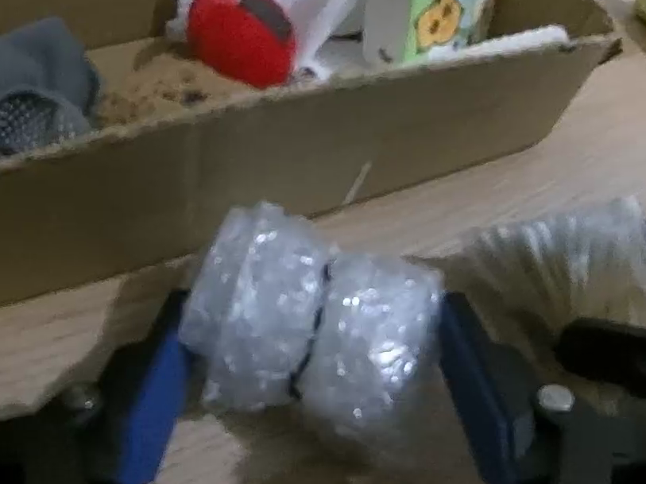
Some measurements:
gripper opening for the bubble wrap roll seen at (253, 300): 0.027 metres
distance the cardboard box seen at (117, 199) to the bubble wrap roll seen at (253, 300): 0.036 metres
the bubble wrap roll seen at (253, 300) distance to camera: 0.097 metres
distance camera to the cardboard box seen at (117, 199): 0.099 metres
